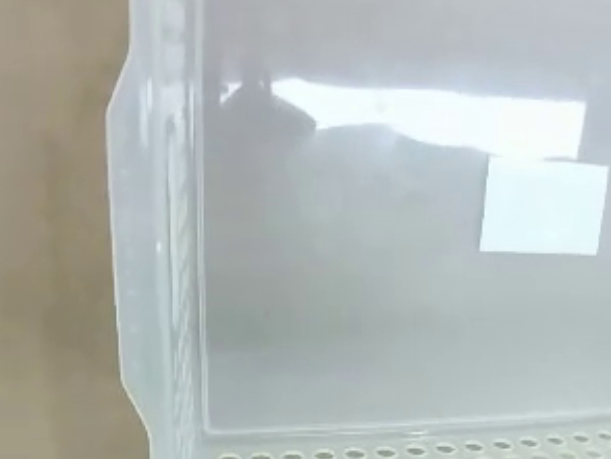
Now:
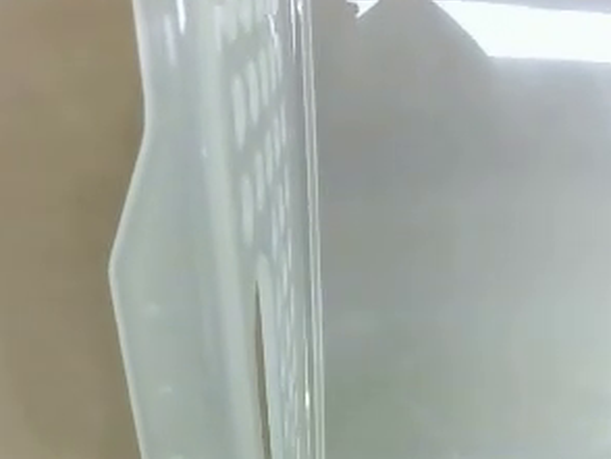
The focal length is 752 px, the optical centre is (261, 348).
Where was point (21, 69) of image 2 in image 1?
[14, 56]
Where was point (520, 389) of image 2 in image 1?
[317, 280]
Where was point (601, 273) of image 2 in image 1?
[367, 200]
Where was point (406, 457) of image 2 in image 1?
[241, 329]
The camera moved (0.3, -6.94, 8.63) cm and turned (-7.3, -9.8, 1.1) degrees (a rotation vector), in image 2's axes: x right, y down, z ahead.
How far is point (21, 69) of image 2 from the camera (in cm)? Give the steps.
In image 1: (14, 56)
Lens distortion: too large to triangulate
Depth by eye ~ 14.2 cm
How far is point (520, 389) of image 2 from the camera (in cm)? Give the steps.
In image 1: (317, 280)
Lens distortion: too large to triangulate
Depth by eye ~ 17.3 cm
